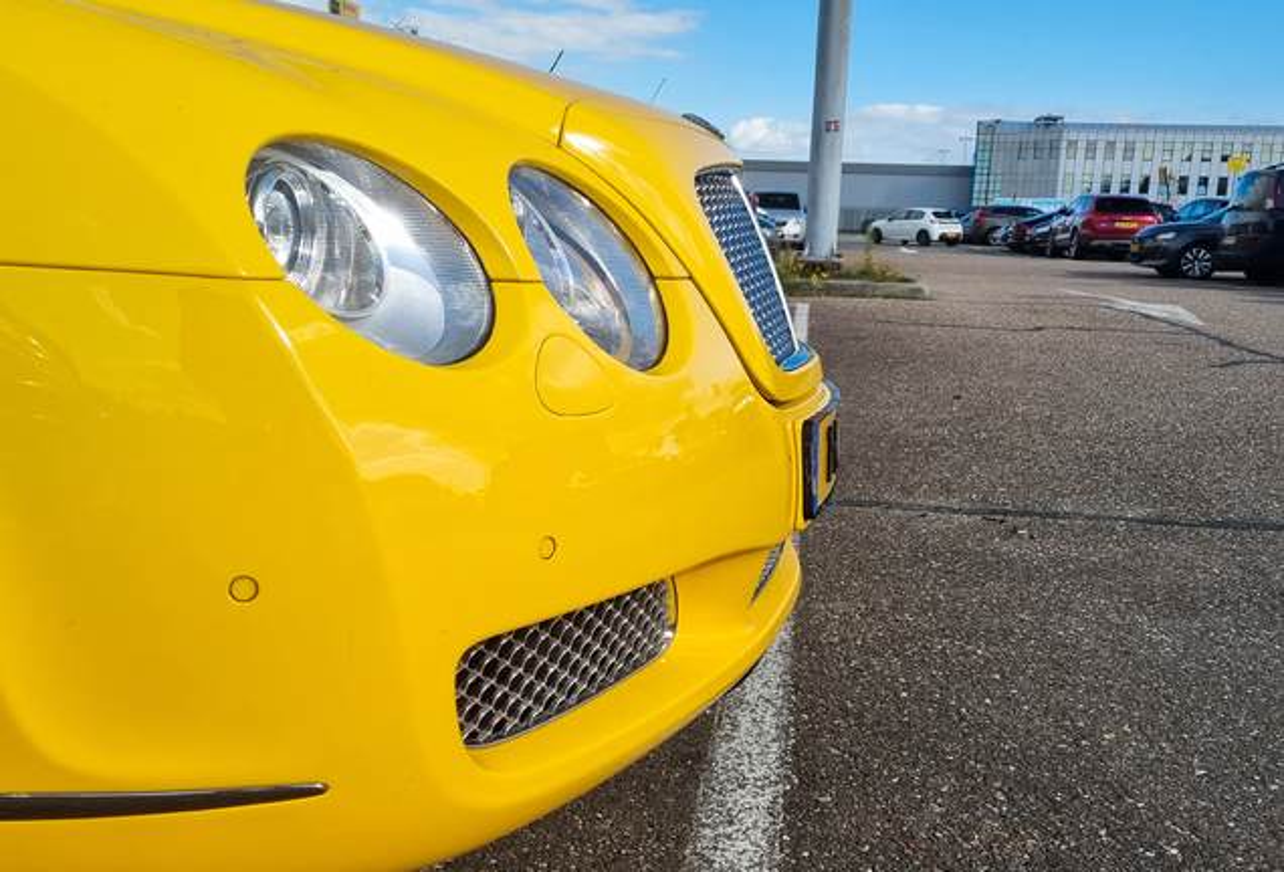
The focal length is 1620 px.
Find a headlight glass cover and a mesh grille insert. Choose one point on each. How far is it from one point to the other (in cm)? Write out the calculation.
Headlight glass cover: at (370, 251), depth: about 152.6 cm
Mesh grille insert: at (558, 663), depth: about 155.3 cm
Offset in the image plane: about 43.0 cm
Depth offset = 155.3 - 152.6 = 2.7 cm
Straight-line distance = sqrt(offset in the image plane^2 + depth offset^2) = sqrt(43.0^2 + 2.7^2) = 43.1 cm
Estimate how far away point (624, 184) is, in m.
1.61
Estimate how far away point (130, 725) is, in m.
1.48
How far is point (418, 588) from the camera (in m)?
1.49
